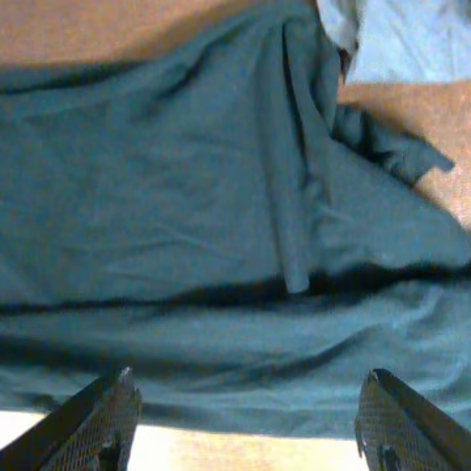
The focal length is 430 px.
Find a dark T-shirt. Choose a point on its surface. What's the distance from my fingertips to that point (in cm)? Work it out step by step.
Where the fingertips would meet: pixel (246, 390), depth ≈ 9.5 cm
Dark T-shirt: pixel (160, 224), depth ≈ 33.0 cm
Forward = object depth − fingertip depth = 33.0 − 9.5 = 23.5 cm
Right of the fingertips ≈ -6.7 cm
Down from the fingertips ≈ -4.3 cm
Straight-line distance = √(forward² + right² + down²) = √(23.5² + (-6.7)² + (-4.3)²) = 24.8 cm
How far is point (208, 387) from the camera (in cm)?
32.9
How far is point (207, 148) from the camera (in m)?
0.313
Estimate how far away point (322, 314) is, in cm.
30.1
